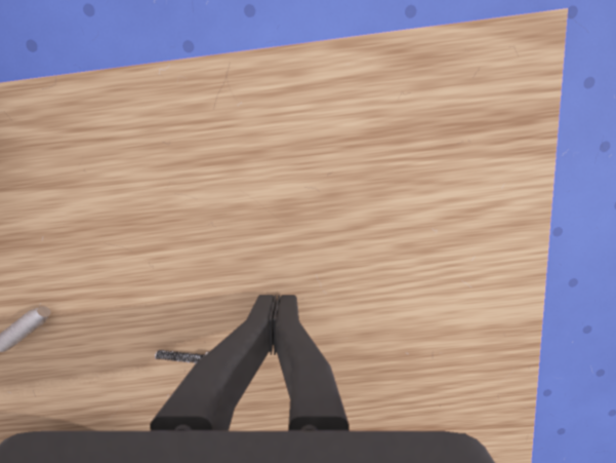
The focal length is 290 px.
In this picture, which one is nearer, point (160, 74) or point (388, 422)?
point (160, 74)

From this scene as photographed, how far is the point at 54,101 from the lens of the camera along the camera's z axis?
152 mm

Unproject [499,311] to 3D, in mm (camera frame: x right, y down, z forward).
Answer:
(117, 49, 180)

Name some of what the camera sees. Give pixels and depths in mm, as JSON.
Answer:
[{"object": "bolt", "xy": [178, 356], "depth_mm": 180}, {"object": "plug", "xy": [17, 331], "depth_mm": 172}]

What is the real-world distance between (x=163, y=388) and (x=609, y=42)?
1.047 ft

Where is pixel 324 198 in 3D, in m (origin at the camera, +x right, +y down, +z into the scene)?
(0.009, -0.018, 0.164)

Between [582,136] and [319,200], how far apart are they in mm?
145

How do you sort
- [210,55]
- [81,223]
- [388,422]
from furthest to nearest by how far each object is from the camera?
[388,422] > [81,223] > [210,55]

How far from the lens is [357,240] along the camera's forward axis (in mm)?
169

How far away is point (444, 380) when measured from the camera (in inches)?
7.54

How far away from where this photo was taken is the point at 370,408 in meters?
0.197

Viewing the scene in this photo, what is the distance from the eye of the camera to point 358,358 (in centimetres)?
18.8

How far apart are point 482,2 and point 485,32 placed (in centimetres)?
1.4

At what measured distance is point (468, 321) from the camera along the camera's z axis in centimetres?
18.1

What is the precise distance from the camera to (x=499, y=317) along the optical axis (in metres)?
0.181

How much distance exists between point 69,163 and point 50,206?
28 millimetres

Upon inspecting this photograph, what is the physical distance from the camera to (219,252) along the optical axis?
0.172m
